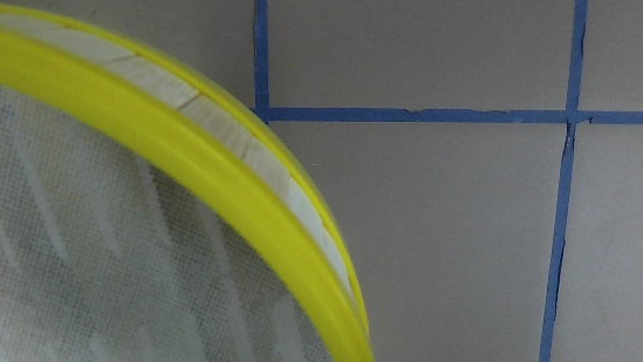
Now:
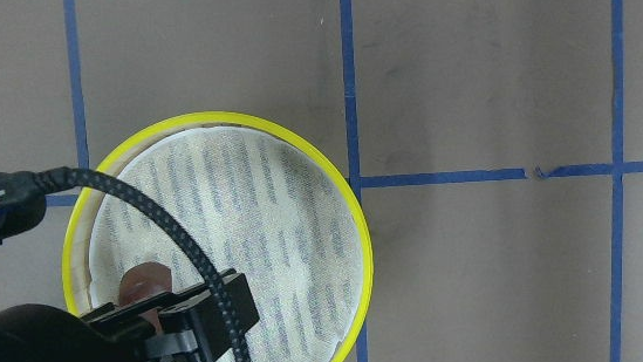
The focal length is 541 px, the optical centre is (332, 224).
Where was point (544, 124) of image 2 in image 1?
[165, 51]
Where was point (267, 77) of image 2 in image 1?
out of view
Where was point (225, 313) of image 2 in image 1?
moved
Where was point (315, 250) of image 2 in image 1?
out of view
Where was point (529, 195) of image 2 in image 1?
hidden
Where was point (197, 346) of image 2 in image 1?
moved
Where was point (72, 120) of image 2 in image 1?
out of view
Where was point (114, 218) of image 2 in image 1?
out of view
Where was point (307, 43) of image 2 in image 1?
out of view
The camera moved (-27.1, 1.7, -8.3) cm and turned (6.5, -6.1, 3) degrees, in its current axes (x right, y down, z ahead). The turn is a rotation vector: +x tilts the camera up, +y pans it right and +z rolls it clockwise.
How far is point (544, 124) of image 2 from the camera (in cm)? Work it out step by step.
In image 1: (165, 51)
Lens distortion: small
Without the rotation = (165, 51) rotated by (-6.5, 6.1, -3) degrees = (223, 127)
Parallax in x = 223 - 544 = -321 px
Pixels from centre = 223 - 332 = -109 px
Depth = (focal length * move right - pixels from centre * move ahead) / parallax = (541 * (-27.1) - (-109) * (-8.3)) / (-321) = (-14661.1 - 904.7) / (-321) = -15565.8 / (-321) = 48.5 cm
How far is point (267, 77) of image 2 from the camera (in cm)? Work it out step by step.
In image 1: out of view, so can't triangulate
Depth by eye: about 48.3 cm
